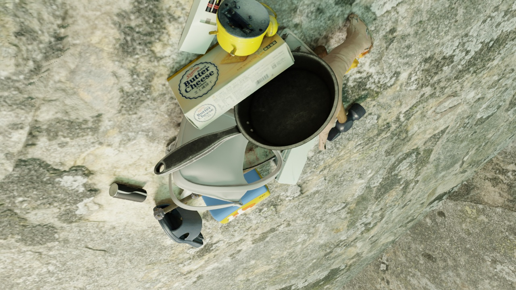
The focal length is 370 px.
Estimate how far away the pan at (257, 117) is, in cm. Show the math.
Edges: (155, 174), (307, 53)
Real size parallel to the image plane ≈ 34.2 cm
Apparent size = √((307 − 155)² + (174 − 53)²) = 194 px
Distance = focal length × real size ÷ apparent size = 370 × 34.2 ÷ 194 = 65.2 cm
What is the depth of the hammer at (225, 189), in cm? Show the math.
Edges: (154, 215), (279, 151)
Real size parallel to the image plane ≈ 32.9 cm
Apparent size = √((279 − 154)² + (215 − 151)²) = 140 px
Distance = focal length × real size ÷ apparent size = 370 × 32.9 ÷ 140 = 87.0 cm
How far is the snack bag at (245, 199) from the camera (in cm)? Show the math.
Edges: (211, 216), (267, 186)
Real size parallel to the image plane ≈ 17.3 cm
Apparent size = √((267 − 211)² + (216 − 186)²) = 64 px
Distance = focal length × real size ÷ apparent size = 370 × 17.3 ÷ 64 = 100.0 cm
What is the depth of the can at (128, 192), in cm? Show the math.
Edges: (109, 189), (146, 196)
Real size parallel to the image plane ≈ 8.5 cm
Apparent size = √((146 − 109)² + (196 − 189)²) = 38 px
Distance = focal length × real size ÷ apparent size = 370 × 8.5 ÷ 38 = 82.8 cm
